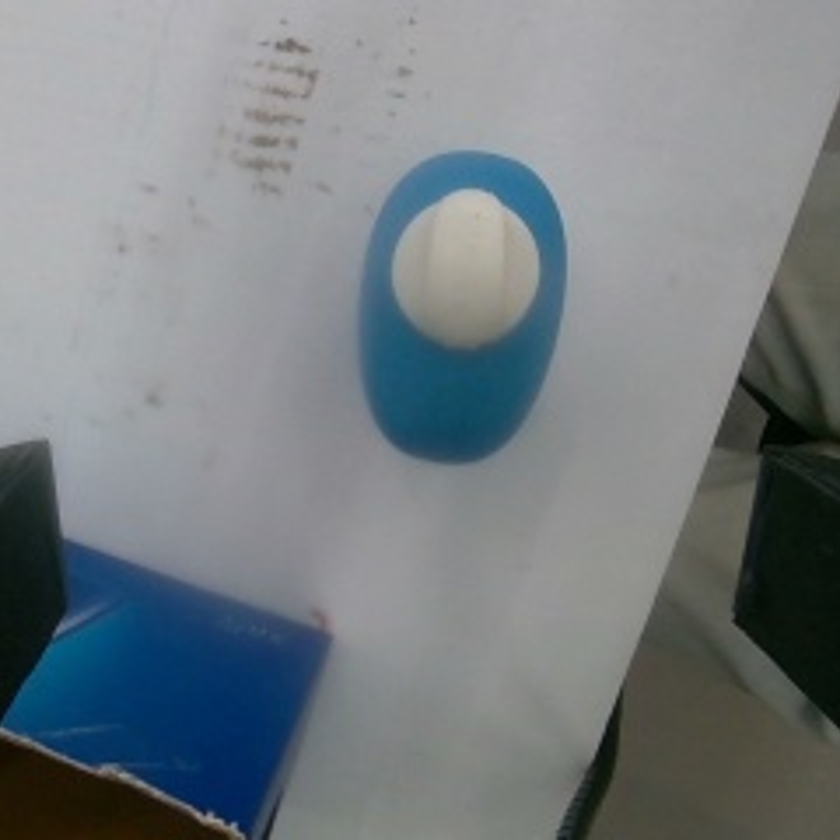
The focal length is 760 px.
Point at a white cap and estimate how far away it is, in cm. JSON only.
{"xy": [467, 250], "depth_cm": 16.5}
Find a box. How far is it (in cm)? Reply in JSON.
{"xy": [145, 750], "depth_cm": 24.1}
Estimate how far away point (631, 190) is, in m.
0.34
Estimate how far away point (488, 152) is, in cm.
34.4
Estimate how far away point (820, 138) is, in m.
0.32
